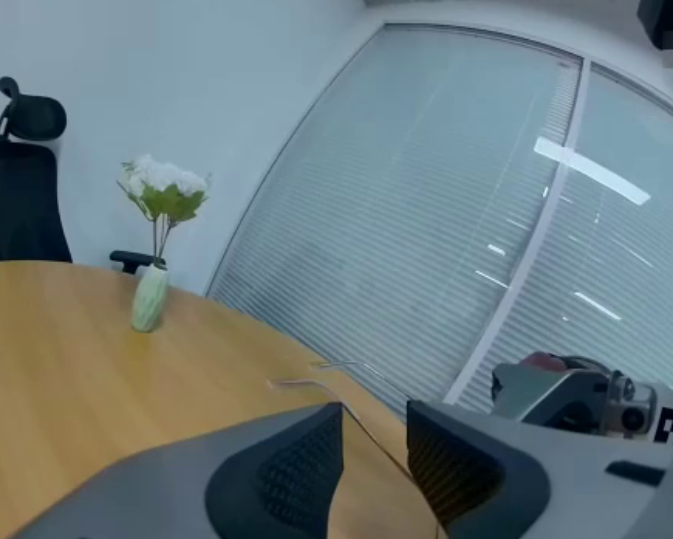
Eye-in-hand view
> Camera-wise, the point at (x=338, y=203) or the point at (x=542, y=315), which is closer?
a. the point at (x=338, y=203)
b. the point at (x=542, y=315)
b
> camera to the point at (x=277, y=327) distance pls
a. 870mm
b. 466mm
c. 250mm
a
> From the camera, how far is the point at (x=551, y=305)?
a. 480mm
b. 315mm
c. 1111mm
d. 730mm
a
> If I drew a straight line from the point at (x=338, y=203) to the point at (x=542, y=315), how long would it be?
a. 1508mm
b. 397mm
c. 203mm
d. 773mm
d
> Check whether the distance from the camera to the point at (x=370, y=367) is below 300mm.
a. Yes
b. No
b
> Could you estimate how far the point at (x=551, y=338) is from the camera?
a. 461mm
b. 672mm
c. 980mm
a
